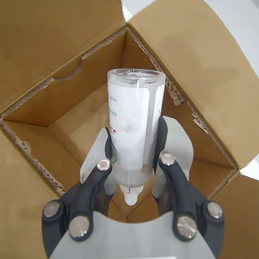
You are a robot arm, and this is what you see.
Query: Which is closer: the cardboard box located at column 27, row 23, the surface at column 178, row 48?
Result: The cardboard box located at column 27, row 23.
Query: Depth check: which is nearer the camera, the surface at column 144, row 109 or the surface at column 60, row 213?
Result: The surface at column 60, row 213.
Query: Find the difference in distance from the camera, the surface at column 47, row 158 versus the surface at column 79, row 215. Answer in centimeters.
Result: Approx. 16.6 cm.
Query: The surface at column 124, row 247 closer than the surface at column 170, row 148?
Result: Yes.
Query: The cardboard box located at column 27, row 23 from the surface at column 124, row 247, distance, in centimeters?
Result: Approx. 18.2 cm.
